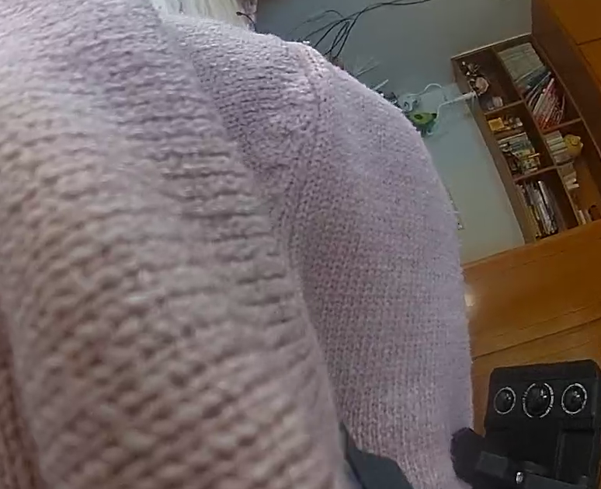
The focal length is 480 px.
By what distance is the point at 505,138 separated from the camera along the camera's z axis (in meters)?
2.510

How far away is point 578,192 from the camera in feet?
7.543

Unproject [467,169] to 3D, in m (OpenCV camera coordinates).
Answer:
(0.996, -0.452, 2.684)

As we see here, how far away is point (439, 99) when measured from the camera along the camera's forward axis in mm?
2784

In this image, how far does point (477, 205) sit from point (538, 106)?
0.707 meters

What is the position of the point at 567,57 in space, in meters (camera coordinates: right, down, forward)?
(1.479, -1.010, 2.129)

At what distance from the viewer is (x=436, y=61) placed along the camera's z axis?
2.664 m

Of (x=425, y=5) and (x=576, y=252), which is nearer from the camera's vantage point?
(x=576, y=252)

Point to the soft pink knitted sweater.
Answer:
(126, 270)

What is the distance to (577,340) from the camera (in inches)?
69.88

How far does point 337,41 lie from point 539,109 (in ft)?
3.990

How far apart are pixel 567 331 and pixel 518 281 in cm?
31.5

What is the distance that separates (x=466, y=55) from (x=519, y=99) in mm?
421

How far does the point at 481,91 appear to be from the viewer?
8.554 feet

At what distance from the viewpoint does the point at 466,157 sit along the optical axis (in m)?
2.694

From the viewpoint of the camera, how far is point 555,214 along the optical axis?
7.593 ft

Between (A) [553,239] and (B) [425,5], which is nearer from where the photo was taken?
(A) [553,239]
